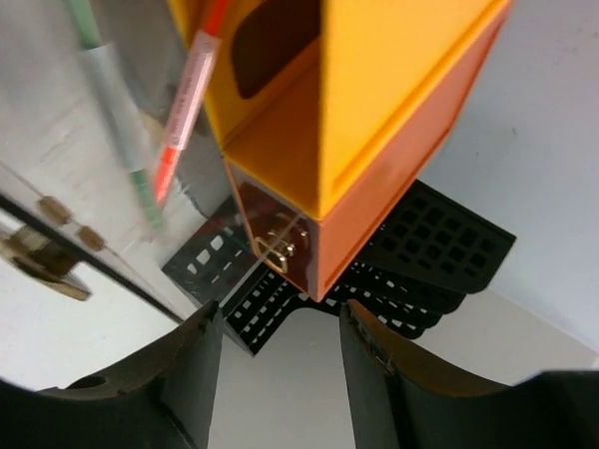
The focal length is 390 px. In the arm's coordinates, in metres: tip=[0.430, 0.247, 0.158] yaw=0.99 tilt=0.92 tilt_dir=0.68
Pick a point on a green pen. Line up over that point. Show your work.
Green pen: pixel (118, 107)
Where the gripper would land: (13, 103)
Offset right in the image ≈ 0.050 m
Offset up in the image ≈ -0.040 m
Image right, in the arm's axes = (cos(yaw), sin(yaw)) = (cos(0.99), sin(0.99)) = (0.549, 0.836)
Image up, in the arm's axes = (-sin(yaw), cos(yaw)) = (-0.836, 0.549)
Move = offset right · image right + offset up · image up = 0.050 · (0.549, 0.836) + (-0.040) · (-0.836, 0.549) = (0.061, 0.020) m
New position = tip + move = (0.430, 0.247) + (0.061, 0.020) = (0.491, 0.267) m
Length of the move = √(0.061² + 0.020²) = 0.064 m
Already lined up (within 0.02 m)? 0.064 ≥ 0.02, so no
